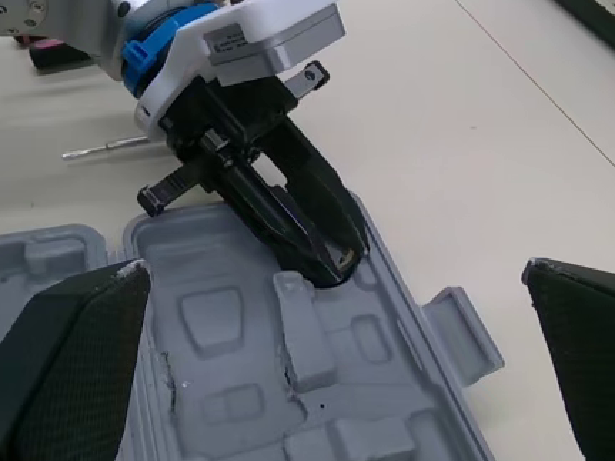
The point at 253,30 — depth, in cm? 19.3
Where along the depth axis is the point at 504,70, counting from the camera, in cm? 43.3
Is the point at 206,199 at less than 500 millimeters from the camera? Yes
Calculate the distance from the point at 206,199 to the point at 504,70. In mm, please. 268
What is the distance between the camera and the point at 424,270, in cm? 29.3
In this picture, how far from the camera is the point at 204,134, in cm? 23.9
